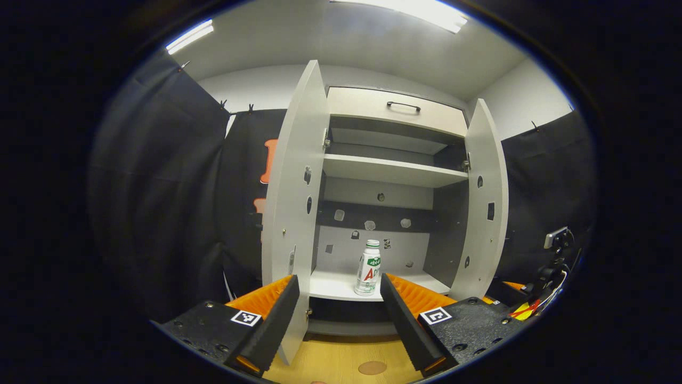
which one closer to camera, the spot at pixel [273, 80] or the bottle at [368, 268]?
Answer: the bottle at [368, 268]
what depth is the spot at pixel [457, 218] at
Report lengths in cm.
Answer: 48.9 cm
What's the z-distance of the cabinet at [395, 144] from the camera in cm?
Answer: 66.5 cm
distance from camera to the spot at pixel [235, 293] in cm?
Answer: 77.4 cm
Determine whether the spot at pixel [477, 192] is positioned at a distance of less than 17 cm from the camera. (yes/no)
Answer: no
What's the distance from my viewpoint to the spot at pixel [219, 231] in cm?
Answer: 78.3 cm
